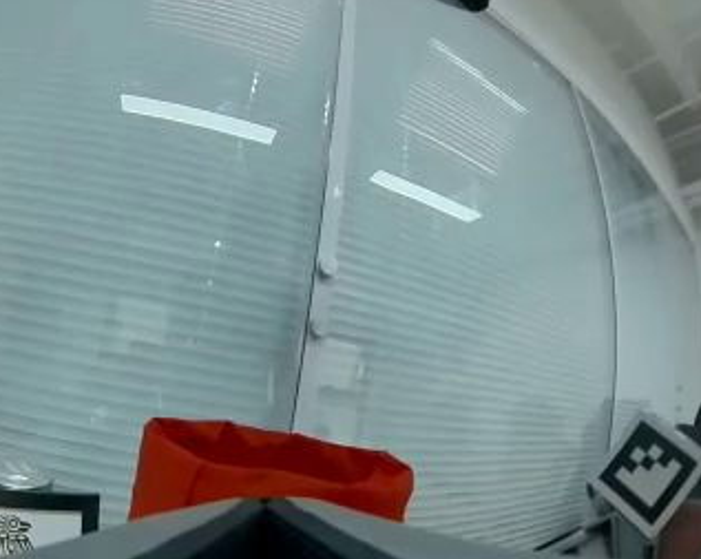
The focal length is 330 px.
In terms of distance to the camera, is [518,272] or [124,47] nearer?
[124,47]

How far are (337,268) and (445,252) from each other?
26.7 centimetres

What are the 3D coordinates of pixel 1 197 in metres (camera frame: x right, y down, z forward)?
(-0.487, -0.149, 0.322)

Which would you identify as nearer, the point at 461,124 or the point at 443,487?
the point at 443,487

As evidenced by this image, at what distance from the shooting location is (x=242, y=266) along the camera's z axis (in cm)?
48.5

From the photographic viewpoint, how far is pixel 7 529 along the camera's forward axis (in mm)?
130

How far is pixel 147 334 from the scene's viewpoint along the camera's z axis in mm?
393

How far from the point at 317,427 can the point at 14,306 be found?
48.3 cm

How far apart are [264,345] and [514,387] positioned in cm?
57.9

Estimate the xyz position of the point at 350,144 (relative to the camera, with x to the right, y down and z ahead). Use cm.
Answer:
(0.6, -25.6, 63.8)

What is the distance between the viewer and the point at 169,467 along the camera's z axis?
125 millimetres

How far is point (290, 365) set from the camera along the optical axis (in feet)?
1.598

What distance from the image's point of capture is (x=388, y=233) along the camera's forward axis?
2.065ft

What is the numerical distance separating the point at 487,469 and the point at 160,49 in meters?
1.048

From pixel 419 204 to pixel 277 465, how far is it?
565mm

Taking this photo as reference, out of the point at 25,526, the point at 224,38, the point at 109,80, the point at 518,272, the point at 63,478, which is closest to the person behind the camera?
the point at 25,526

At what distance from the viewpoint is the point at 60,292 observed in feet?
1.128

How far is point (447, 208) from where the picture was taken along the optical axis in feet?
2.380

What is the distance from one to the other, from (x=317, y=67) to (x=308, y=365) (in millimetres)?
596

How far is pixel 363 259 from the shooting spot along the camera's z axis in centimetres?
58.9

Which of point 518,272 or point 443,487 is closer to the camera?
point 443,487

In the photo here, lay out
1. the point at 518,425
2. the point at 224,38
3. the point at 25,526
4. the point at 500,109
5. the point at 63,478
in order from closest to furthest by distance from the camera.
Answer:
the point at 25,526 → the point at 63,478 → the point at 224,38 → the point at 518,425 → the point at 500,109

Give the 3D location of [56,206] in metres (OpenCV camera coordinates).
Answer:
(-0.407, -0.126, 0.364)
